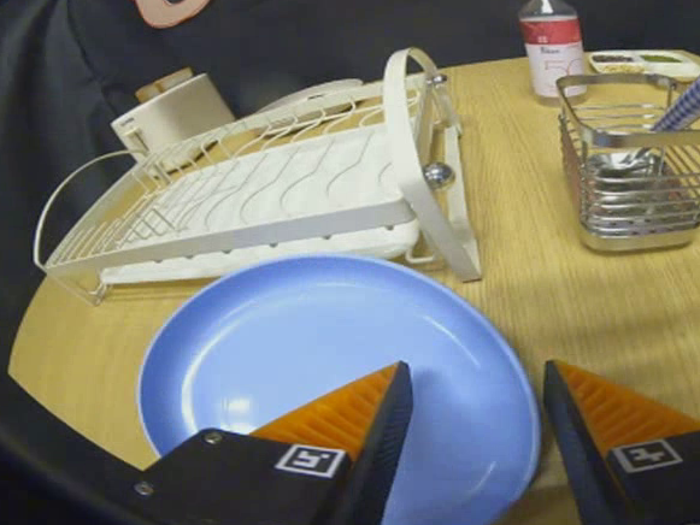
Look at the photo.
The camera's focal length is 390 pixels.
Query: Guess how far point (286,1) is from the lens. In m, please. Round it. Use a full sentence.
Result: Point (286,1) lies at roughly 0.55 m from the camera.
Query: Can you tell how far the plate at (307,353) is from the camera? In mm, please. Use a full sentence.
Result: The plate at (307,353) appears at a camera distance of 204 mm.
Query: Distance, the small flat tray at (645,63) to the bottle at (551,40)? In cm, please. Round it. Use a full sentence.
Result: Between the small flat tray at (645,63) and the bottle at (551,40), the distance is 20 cm.
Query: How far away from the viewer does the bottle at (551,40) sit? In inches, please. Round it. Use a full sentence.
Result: Along the camera's viewing axis, the bottle at (551,40) is 11 in out.
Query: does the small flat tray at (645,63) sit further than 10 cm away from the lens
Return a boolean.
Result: True
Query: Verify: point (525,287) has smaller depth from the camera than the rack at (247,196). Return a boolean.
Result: True
